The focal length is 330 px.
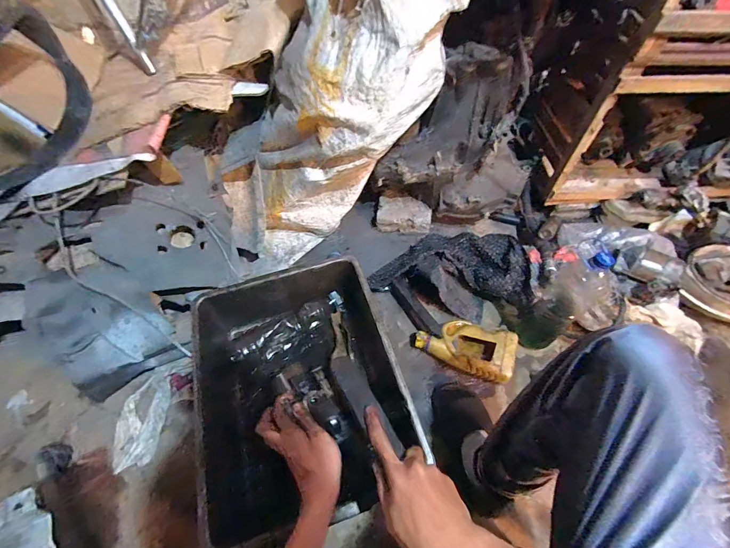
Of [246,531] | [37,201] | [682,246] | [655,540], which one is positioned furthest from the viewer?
[682,246]

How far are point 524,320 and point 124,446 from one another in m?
0.96

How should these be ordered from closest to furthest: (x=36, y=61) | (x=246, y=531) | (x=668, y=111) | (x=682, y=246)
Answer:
(x=246, y=531)
(x=36, y=61)
(x=668, y=111)
(x=682, y=246)

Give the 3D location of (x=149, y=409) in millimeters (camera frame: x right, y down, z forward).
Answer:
(-486, 305, 755)

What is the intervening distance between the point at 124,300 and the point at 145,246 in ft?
0.39

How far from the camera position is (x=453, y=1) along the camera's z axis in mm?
567

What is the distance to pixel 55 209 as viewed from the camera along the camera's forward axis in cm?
66.1

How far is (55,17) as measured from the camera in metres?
0.87

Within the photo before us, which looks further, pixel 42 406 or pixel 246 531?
pixel 42 406

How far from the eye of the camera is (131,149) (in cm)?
65.5

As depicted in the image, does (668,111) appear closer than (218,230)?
No

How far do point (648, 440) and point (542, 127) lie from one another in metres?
0.89

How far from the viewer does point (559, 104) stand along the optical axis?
0.88 metres

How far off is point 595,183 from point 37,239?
56.74 inches

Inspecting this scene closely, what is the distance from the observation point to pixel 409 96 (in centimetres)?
63.4

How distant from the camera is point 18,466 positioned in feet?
2.36

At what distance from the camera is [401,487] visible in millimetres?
337

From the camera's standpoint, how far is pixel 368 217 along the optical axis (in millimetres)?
1084

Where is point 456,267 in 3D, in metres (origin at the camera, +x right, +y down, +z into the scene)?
(0.235, -0.016, 0.856)

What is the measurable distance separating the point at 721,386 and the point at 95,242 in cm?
145.9

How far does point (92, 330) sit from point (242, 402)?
1.241ft

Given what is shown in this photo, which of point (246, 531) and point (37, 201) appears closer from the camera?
point (246, 531)

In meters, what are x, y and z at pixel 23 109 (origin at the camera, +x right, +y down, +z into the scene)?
(-0.721, -0.348, 0.707)
